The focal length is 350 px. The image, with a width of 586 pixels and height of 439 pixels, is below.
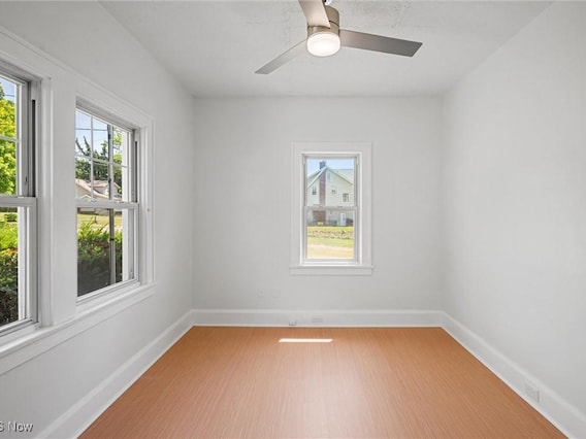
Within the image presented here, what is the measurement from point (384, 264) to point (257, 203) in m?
1.69

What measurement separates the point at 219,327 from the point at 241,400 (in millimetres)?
1735

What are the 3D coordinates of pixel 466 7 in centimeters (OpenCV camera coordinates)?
(118, -144, 235)

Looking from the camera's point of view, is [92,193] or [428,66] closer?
[92,193]

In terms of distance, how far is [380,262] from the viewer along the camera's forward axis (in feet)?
13.7

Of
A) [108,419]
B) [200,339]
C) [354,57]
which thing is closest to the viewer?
[108,419]

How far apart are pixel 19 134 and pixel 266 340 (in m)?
2.78

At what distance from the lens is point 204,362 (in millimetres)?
3204

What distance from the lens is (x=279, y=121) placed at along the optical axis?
421 cm

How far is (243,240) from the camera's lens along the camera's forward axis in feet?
14.0

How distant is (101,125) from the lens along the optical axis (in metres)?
2.62

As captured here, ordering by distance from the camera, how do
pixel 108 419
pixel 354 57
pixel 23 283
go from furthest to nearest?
pixel 354 57, pixel 108 419, pixel 23 283

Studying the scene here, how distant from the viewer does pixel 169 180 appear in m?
3.58

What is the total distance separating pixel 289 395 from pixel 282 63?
2.35m

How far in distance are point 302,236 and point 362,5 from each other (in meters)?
2.59

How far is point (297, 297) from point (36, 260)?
279 cm

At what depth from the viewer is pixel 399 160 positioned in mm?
4163

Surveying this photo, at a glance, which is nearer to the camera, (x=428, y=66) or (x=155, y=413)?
(x=155, y=413)

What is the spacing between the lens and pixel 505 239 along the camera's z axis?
2.84 meters

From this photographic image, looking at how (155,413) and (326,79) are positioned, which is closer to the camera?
(155,413)

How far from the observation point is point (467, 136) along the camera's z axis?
11.4 ft

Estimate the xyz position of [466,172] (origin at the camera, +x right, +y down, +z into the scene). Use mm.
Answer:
(1768, -476, 3507)

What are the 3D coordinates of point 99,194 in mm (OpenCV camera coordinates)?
(-1402, -183, 2607)
